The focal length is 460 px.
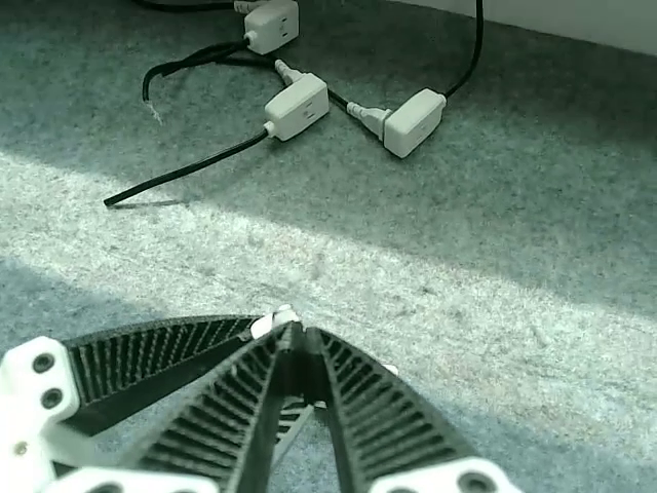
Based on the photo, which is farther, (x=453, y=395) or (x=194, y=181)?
(x=194, y=181)

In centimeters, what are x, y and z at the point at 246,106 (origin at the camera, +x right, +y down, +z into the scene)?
(-7.2, -10.7, 35.4)

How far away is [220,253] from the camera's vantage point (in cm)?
30.8

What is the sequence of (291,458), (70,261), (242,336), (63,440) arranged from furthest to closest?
(70,261) → (291,458) → (242,336) → (63,440)

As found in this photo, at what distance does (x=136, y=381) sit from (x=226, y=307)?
15.9 centimetres

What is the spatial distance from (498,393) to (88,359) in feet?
0.753

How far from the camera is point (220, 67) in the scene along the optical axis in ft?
1.209

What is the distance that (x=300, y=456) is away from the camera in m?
0.264

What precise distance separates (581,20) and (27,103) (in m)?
0.452

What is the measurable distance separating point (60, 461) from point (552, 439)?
0.834 feet

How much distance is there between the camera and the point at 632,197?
33.5 cm

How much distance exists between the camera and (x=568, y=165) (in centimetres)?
34.4

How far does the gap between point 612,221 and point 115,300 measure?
0.339 meters

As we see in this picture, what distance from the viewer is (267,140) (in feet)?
1.124

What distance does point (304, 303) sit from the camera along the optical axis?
0.297 m

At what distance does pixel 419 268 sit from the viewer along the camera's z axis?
307 millimetres

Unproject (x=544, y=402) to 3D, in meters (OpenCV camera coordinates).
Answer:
(0.122, 0.093, 0.278)

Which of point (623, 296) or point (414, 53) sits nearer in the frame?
point (623, 296)

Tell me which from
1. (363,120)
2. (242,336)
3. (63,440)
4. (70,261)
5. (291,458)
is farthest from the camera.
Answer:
(363,120)

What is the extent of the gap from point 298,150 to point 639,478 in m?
0.297

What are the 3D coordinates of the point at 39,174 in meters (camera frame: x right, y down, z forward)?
(-0.212, -0.051, 0.326)

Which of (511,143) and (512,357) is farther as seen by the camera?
(511,143)

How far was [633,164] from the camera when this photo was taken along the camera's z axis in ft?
1.136
